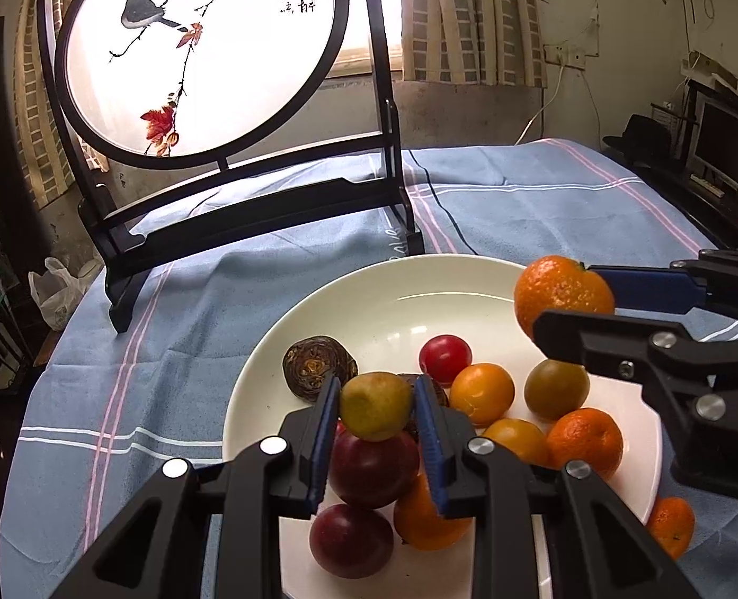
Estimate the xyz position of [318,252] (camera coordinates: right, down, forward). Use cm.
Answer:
(-5.4, -5.0, 34.3)

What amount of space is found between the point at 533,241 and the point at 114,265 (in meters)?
0.474

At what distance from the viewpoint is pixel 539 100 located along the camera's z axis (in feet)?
2.748

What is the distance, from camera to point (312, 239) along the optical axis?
1.194ft

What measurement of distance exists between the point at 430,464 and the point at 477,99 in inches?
43.03

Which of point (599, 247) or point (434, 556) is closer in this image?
point (434, 556)

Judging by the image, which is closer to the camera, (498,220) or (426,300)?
(426,300)

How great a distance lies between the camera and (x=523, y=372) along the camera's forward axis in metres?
0.195

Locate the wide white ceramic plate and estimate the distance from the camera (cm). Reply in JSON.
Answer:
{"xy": [380, 301], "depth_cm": 24.2}

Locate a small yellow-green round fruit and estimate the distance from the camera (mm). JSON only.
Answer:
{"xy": [376, 405], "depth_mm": 107}

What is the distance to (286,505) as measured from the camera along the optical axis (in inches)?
2.49

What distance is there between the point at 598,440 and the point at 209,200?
0.565m

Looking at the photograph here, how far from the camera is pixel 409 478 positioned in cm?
12.2

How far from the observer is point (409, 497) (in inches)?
4.75

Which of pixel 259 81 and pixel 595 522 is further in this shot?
pixel 259 81

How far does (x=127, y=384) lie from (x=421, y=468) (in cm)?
25.9

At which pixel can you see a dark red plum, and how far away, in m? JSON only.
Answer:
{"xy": [372, 468], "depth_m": 0.117}

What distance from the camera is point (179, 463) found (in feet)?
0.211

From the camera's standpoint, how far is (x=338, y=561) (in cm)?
10.4

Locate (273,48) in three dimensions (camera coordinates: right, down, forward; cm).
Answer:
(-8.9, -23.0, 22.4)
